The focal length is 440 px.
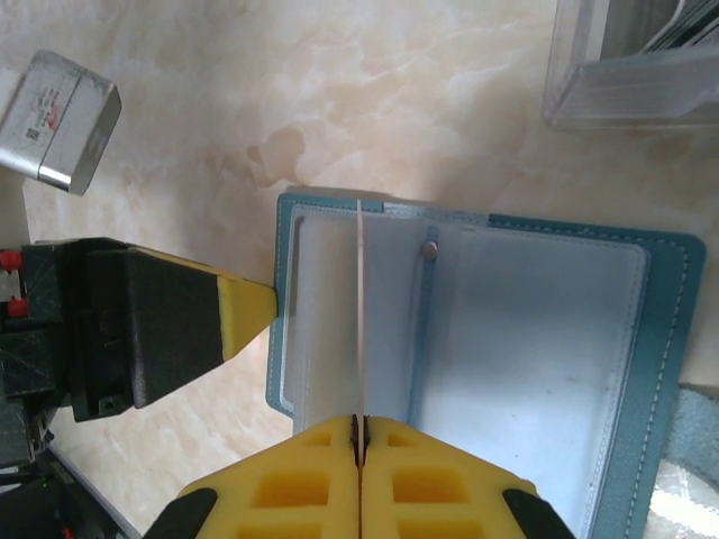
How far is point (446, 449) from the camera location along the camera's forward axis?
0.075 meters

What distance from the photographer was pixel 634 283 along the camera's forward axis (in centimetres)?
11.7

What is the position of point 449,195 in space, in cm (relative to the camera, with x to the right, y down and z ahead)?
(3.2, -2.8, 15.6)

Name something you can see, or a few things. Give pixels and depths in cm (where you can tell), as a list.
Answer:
- silver metal box [62, 121]: 14.7 cm
- thin tan credit card [361, 303]
- clear plastic box [629, 62]

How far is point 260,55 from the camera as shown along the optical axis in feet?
0.686

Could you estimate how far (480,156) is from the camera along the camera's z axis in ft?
0.486

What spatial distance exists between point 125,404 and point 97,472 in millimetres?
275

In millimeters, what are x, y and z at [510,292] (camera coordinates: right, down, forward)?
(46, 6, 134)

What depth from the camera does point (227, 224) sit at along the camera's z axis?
23.4 centimetres

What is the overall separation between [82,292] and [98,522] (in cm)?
31.1

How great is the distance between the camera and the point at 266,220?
0.216m

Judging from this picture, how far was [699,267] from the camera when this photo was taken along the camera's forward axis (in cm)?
11.4

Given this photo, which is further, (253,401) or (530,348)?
(253,401)

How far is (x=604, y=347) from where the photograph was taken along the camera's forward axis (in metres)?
0.121

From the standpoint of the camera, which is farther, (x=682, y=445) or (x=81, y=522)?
(x=81, y=522)

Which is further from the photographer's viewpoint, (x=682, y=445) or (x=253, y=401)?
(x=253, y=401)

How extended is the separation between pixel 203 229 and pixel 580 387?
7.98 inches

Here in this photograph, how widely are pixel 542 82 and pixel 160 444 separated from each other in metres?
0.309
